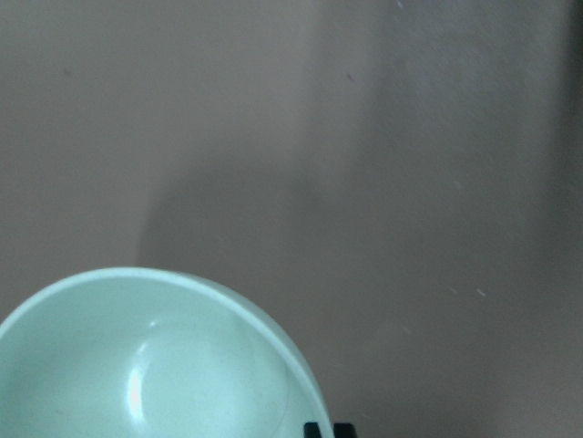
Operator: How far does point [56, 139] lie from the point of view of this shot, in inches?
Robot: Approx. 10.6 inches.
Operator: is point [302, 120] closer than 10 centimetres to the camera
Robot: No.
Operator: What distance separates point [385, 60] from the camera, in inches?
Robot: Approx. 8.6 inches.
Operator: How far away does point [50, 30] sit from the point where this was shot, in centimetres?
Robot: Approx. 27.1 centimetres.
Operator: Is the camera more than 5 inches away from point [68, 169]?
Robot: Yes.
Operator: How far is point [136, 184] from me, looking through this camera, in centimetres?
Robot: Approx. 25.3 centimetres.
